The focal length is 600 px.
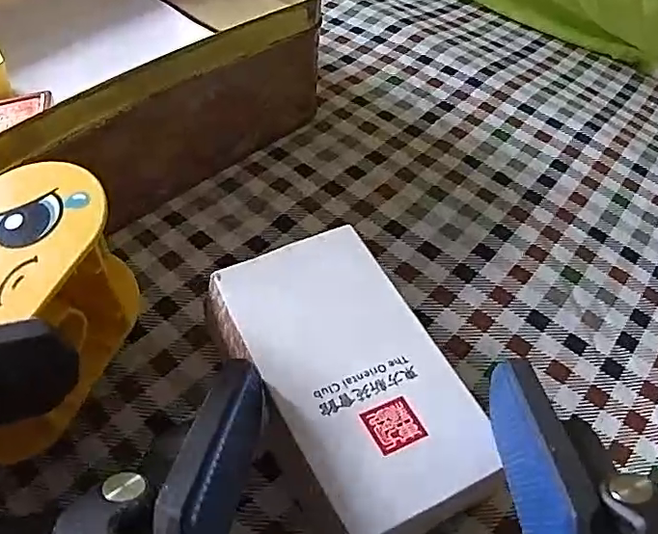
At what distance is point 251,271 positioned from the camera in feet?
0.467

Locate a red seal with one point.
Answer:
(398, 426)

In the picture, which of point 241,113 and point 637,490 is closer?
point 637,490

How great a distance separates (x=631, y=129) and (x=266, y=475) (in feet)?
0.693

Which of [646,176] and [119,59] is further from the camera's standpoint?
[119,59]

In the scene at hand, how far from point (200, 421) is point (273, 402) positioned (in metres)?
0.030

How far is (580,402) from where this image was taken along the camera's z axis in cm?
15.1

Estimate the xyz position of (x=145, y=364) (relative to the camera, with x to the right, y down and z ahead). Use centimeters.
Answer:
(-5.0, 2.7, 15.5)

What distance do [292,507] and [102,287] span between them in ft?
0.216

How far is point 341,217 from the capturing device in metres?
0.196

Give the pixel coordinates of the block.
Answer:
[19,274]

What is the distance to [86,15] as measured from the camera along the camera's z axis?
271 mm

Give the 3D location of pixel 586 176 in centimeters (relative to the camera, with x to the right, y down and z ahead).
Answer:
(10.0, -3.4, 21.3)

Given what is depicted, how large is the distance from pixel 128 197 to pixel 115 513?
0.123m

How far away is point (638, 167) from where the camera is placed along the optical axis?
219 millimetres

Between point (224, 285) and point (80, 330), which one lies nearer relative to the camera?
point (80, 330)

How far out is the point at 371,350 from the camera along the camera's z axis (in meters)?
0.130

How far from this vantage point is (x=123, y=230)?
0.612 feet

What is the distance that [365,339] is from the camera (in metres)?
0.132
